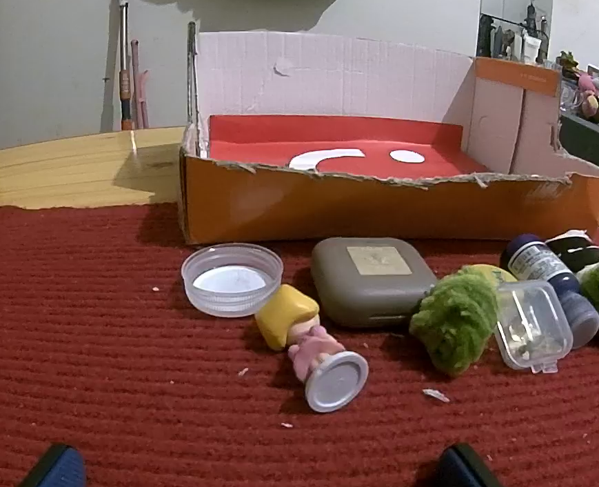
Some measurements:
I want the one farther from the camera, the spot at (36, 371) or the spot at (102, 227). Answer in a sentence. Comparing how far the spot at (36, 371) and the spot at (102, 227) are from the camera, the farther is the spot at (102, 227).
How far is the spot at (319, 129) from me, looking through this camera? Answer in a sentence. From the lens, the spot at (319, 129) is about 394 mm away.
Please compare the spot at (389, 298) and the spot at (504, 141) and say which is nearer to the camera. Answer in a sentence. The nearer to the camera, of the spot at (389, 298) and the spot at (504, 141), is the spot at (389, 298).
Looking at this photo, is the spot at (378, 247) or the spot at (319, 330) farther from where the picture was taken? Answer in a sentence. For the spot at (378, 247) versus the spot at (319, 330), the deeper object is the spot at (378, 247).
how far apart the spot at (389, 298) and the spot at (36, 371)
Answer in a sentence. Taking depth into account, the spot at (389, 298) and the spot at (36, 371) are 134 mm apart.
